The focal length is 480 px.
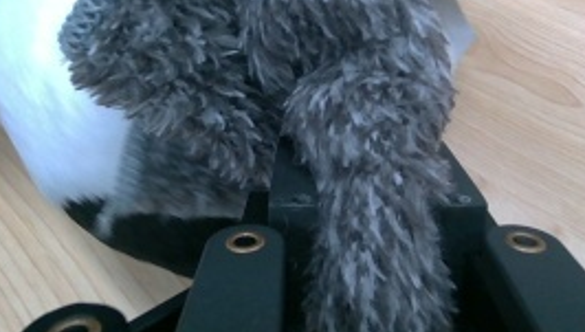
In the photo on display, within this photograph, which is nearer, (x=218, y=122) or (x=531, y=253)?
(x=531, y=253)

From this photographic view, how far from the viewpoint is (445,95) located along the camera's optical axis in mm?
84

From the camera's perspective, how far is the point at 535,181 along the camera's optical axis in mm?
192

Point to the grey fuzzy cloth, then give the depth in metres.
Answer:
[293, 53], 0.090 metres

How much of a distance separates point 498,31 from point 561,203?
0.090 meters

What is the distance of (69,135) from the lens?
133mm

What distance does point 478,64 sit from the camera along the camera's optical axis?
22.0cm

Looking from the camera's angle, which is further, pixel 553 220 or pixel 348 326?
pixel 553 220

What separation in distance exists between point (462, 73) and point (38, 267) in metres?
0.210

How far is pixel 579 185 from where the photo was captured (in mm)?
188

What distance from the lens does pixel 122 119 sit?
12.5cm

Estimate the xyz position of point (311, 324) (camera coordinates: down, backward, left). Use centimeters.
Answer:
(2.5, -7.5, -0.3)

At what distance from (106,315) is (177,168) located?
65 millimetres

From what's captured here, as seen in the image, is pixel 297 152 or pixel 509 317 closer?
pixel 509 317

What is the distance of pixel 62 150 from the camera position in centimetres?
13.6

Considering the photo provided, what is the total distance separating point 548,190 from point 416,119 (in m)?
0.139

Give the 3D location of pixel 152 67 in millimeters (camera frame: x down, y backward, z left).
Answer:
(-20, -98, 28)

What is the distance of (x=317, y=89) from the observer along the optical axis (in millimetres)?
85
